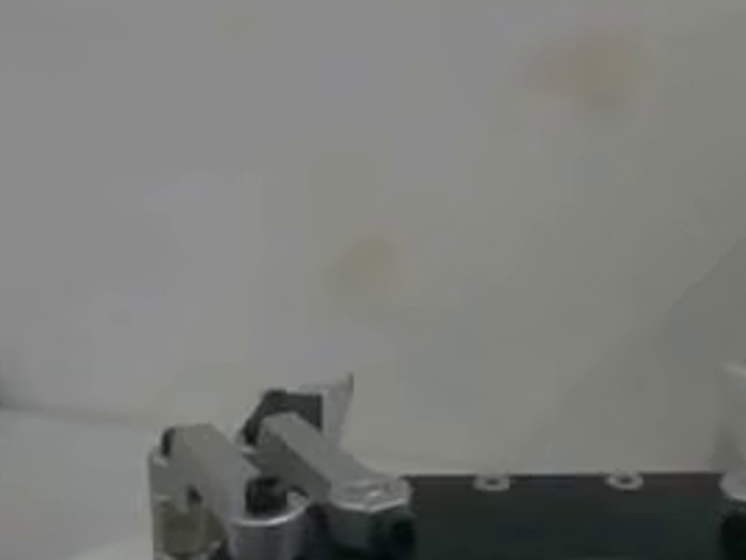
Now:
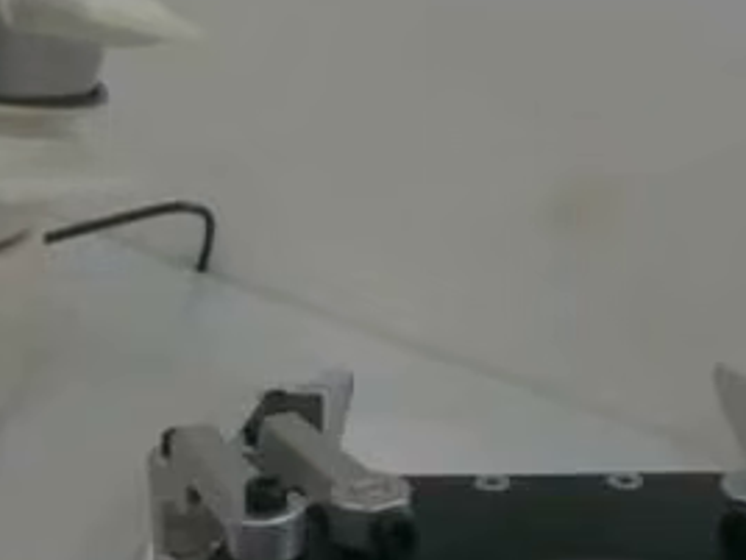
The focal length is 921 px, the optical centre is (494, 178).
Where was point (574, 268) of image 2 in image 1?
[362, 332]
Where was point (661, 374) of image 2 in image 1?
[461, 415]
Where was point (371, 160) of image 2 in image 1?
[146, 265]
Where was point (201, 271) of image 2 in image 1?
out of view
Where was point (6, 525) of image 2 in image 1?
out of view
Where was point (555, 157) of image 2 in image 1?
[324, 231]
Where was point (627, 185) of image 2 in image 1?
[397, 245]
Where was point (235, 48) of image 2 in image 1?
out of view
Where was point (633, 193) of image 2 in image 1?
[404, 251]
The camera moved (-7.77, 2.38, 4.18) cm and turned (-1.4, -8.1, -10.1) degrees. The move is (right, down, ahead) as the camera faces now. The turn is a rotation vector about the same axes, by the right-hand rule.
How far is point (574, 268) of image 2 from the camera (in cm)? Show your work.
Same point in image 1: (362, 332)
Lens distortion: small
With the camera's turn undone = (362, 332) rotated by (1.4, 8.1, 10.1) degrees = (470, 294)
Shift in x = 470 - 574 = -104 px
Pixels from centre = 470 - 494 = -24 px
Depth = (focal length × move right - pixels from centre × move ahead) / shift = (921 × (-7.77) - (-24) × 4.18) / (-104) = (-7156.17 - (-100.32)) / (-104) = -7055.85 / (-104) = 67.8 cm
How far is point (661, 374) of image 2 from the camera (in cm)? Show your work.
Same point in image 1: (461, 415)
Lens distortion: small
With the camera's turn undone = (461, 415) rotated by (1.4, 8.1, 10.1) degrees = (552, 394)
Shift in x = 552 - 661 = -109 px
Pixels from centre = 552 - 494 = 58 px
Depth = (focal length × move right - pixels from centre × move ahead) / shift = (921 × (-7.77) - 58 × 4.18) / (-109) = (-7156.17 - 242.44) / (-109) = -7398.61 / (-109) = 67.9 cm
